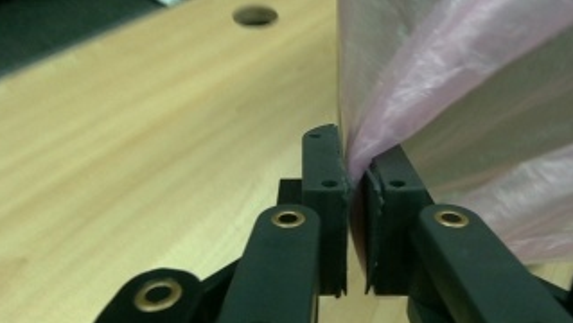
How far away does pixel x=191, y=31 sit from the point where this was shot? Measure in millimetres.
It's 408 millimetres away.
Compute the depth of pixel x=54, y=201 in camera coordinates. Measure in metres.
Around 0.266 metres.
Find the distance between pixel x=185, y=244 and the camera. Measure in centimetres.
Approximately 24.3 centimetres.
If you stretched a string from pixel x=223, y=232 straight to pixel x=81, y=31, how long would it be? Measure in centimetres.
Roughly 166.4 centimetres in a straight line.
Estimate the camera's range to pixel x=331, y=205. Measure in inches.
Roughly 3.2 inches from the viewpoint.
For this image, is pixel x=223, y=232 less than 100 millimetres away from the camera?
no
